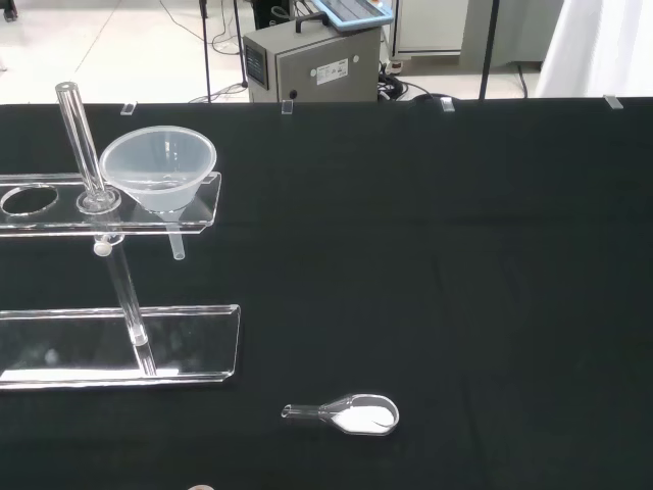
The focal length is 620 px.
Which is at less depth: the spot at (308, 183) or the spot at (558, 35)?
spot at (308, 183)
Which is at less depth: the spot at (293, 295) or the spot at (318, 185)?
spot at (293, 295)
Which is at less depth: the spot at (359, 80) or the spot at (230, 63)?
spot at (359, 80)
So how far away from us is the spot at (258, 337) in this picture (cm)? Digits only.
65.6
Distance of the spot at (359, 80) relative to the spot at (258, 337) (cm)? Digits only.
151.7
